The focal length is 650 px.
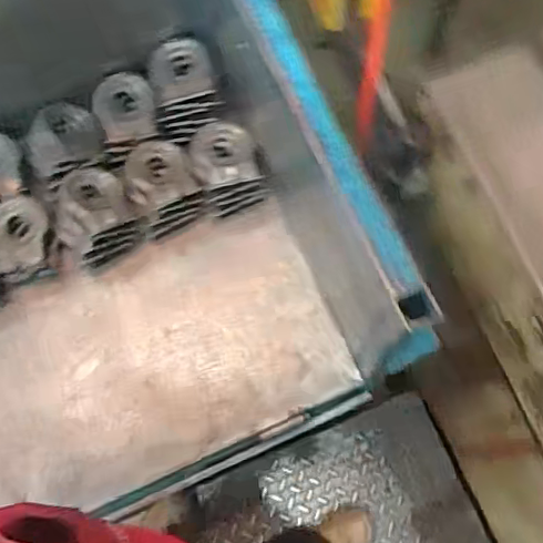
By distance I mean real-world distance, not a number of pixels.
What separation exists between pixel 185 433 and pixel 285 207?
37.5 centimetres

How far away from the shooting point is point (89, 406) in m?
0.965

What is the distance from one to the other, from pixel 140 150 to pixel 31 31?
0.231 metres

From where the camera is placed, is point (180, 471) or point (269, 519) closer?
point (180, 471)

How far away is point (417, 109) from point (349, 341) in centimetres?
42.2

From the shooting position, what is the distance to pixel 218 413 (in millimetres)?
974

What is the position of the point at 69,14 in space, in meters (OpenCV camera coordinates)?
(-0.302, -0.383, 1.005)

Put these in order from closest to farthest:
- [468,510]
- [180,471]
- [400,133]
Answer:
[400,133] → [180,471] → [468,510]

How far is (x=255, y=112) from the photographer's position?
39.99 inches

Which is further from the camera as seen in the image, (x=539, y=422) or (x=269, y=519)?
(x=269, y=519)

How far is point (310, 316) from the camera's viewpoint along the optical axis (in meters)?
1.003

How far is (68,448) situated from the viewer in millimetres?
940

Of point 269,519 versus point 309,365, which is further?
point 269,519

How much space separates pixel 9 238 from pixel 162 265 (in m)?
0.224

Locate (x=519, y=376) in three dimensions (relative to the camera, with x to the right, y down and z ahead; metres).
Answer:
(0.271, 0.115, 0.703)

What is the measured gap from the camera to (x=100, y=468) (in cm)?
93.8

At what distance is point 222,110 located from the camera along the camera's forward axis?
101.8 cm

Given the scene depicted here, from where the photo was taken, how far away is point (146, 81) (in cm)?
101.8

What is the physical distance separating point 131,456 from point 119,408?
0.072 metres

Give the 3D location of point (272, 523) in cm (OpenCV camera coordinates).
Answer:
(0.1, 47.2, 120.8)

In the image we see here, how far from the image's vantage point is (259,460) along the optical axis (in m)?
1.252

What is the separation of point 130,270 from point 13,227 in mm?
179

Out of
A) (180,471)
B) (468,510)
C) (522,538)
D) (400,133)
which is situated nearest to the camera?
(400,133)
